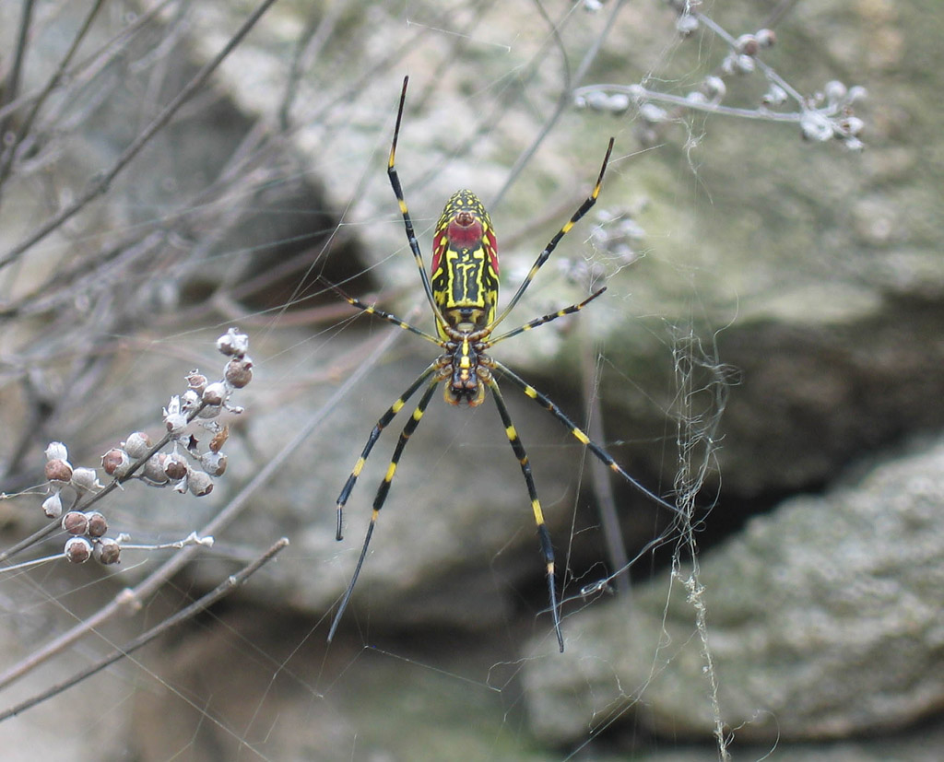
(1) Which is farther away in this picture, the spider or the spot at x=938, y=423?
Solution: the spot at x=938, y=423
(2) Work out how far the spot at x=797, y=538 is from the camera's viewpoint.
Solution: approximately 23.0 centimetres
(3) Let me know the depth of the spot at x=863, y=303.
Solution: approximately 22.5 centimetres
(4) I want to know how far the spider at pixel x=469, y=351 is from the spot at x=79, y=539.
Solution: approximately 7.2 centimetres
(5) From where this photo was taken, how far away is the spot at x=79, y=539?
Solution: approximately 10.9 centimetres
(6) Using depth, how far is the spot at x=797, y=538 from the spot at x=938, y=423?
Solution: approximately 3.8 centimetres
